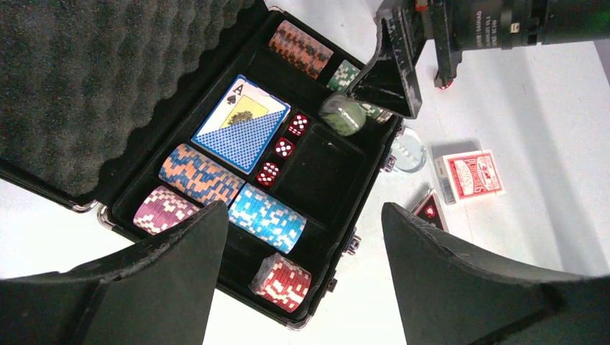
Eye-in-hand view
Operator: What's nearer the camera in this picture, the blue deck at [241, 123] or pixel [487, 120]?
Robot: The blue deck at [241, 123] is nearer the lens.
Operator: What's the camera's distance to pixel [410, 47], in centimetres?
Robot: I'd say 21.8 cm.
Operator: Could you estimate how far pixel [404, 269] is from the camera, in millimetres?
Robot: It's 115 mm away.
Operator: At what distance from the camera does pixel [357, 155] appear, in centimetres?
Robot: The camera is 35.4 cm from pixel [357, 155].
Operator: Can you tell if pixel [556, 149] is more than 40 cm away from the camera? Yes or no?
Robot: yes
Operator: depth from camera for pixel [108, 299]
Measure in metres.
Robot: Depth: 0.061 m.
